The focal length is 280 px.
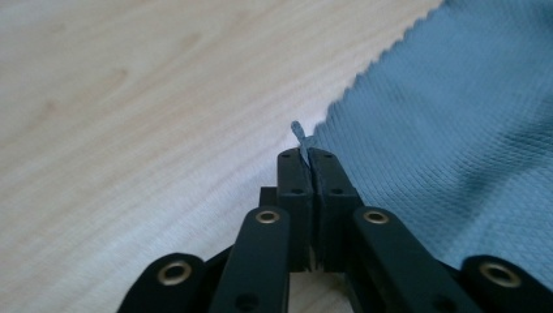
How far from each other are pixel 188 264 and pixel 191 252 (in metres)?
0.061

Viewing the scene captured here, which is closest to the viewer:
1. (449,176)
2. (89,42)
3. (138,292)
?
(138,292)

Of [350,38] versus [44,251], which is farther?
[350,38]

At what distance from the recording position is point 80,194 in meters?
0.131

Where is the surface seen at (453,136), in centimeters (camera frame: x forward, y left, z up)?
(12.7, -7.9, 0.9)

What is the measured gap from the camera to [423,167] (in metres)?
0.116

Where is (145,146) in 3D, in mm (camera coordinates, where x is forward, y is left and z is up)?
(143, 66, 5)

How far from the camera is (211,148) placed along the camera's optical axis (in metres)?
0.141

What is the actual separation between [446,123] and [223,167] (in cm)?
10.7

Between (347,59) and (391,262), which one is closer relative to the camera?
(391,262)

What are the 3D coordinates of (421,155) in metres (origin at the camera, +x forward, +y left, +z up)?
(0.121, -0.062, 0.000)

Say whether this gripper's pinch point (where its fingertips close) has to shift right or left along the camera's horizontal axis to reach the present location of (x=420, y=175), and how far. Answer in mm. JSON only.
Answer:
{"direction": "right", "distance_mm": 48}

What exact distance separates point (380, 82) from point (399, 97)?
0.014 m

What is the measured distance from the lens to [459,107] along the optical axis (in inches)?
5.67

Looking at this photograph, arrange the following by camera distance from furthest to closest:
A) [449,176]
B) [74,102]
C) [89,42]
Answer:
[89,42] → [74,102] → [449,176]

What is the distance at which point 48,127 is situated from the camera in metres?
0.150

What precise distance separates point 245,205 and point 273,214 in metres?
0.054

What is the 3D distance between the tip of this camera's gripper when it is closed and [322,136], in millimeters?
30

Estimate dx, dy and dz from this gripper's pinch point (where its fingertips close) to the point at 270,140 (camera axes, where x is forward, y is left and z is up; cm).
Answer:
(2.9, 1.3, 1.6)

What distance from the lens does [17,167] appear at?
0.139m

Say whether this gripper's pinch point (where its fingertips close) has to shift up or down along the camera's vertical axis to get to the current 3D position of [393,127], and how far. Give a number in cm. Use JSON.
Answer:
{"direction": "up", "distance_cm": 2.2}

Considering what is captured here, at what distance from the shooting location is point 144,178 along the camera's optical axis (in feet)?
0.441

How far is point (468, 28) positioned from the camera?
0.176 metres

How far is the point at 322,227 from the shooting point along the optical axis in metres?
0.080

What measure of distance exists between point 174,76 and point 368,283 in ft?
0.486

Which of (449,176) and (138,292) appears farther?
(449,176)

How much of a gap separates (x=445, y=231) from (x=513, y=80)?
116 mm
